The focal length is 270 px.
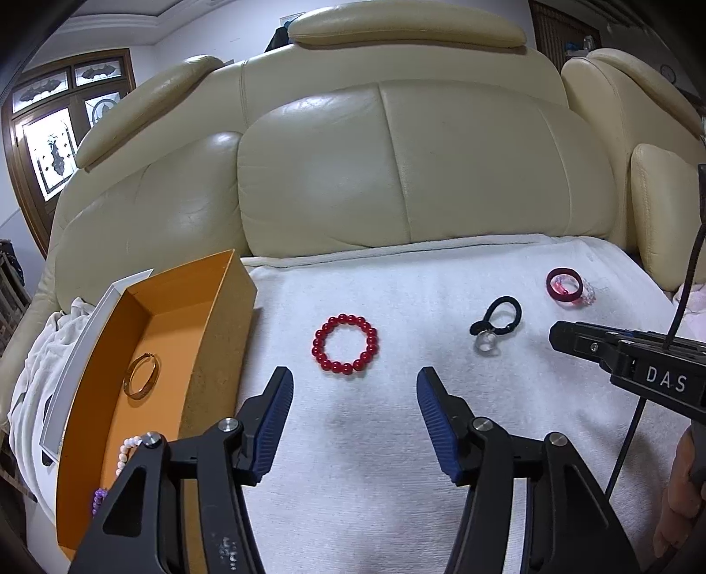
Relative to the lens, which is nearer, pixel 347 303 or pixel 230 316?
pixel 230 316

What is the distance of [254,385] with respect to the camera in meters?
0.218

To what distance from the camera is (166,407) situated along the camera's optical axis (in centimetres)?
20.4

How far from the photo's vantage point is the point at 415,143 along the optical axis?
297 mm

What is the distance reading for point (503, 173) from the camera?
29.4 centimetres

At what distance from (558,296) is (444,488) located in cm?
22.1

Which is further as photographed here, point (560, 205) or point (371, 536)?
point (560, 205)

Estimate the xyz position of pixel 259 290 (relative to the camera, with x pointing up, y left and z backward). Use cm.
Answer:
(1.6, 11.6, -32.4)

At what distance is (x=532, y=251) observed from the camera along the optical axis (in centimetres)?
29.7

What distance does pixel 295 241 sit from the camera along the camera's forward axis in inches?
14.02

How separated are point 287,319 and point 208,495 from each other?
233 millimetres

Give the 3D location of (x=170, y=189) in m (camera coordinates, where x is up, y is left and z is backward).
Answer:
(0.201, 0.324, -0.371)

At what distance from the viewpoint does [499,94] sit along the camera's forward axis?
0.943 feet

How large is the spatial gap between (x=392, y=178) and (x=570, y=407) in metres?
0.309

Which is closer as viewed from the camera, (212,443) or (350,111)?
(212,443)

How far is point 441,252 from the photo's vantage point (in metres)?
0.324

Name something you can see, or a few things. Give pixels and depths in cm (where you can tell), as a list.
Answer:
- white towel (396, 441): 16.5 cm
- black hair tie (499, 323)
- pink-and-clear bead bracelet (587, 293)
- clear ring (486, 343)
- cream sofa (396, 155): 30.2 cm
- gold bangle (142, 376)

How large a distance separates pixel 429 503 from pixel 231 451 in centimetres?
13.2
